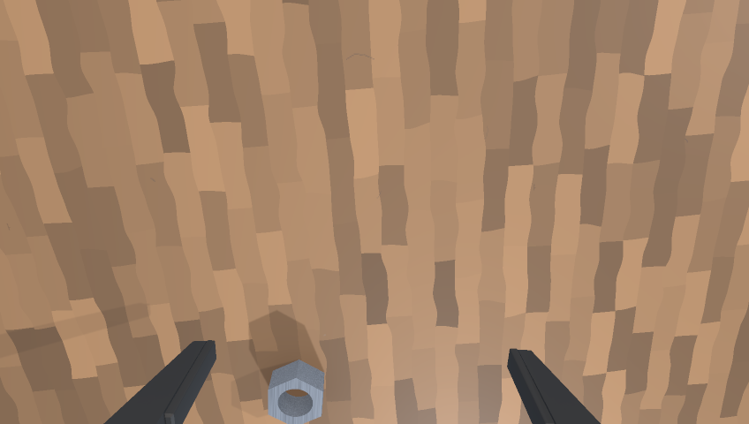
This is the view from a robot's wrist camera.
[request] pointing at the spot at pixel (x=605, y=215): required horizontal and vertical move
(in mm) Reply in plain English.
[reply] 108 mm to the right and 8 mm up in the gripper's frame.
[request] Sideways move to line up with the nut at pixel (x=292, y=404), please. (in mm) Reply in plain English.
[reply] Best guess: 37 mm to the left.
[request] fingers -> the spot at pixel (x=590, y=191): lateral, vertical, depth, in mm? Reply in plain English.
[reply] 99 mm to the right, 20 mm up and 90 mm forward in the hand's frame.
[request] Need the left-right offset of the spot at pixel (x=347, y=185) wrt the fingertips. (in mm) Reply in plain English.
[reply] Roughly 8 mm to the left for the spot at pixel (x=347, y=185).
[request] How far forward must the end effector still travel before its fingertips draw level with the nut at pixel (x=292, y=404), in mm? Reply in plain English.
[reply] Around 82 mm forward.
